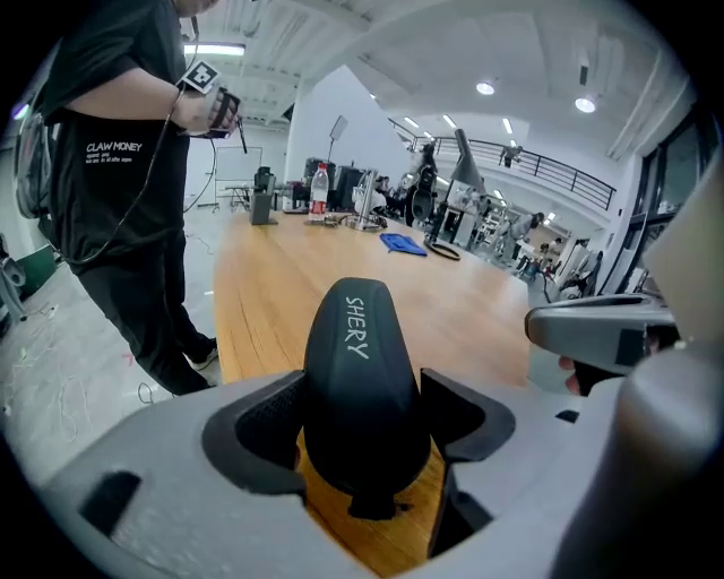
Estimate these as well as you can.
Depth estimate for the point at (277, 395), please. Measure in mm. 71 mm.
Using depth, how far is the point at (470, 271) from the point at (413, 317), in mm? 401 mm.
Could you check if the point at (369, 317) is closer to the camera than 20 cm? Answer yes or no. Yes.
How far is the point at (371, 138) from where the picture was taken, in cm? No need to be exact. 335 cm.
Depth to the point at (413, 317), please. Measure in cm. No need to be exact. 26 cm.
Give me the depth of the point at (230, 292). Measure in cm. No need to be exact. 22 cm.
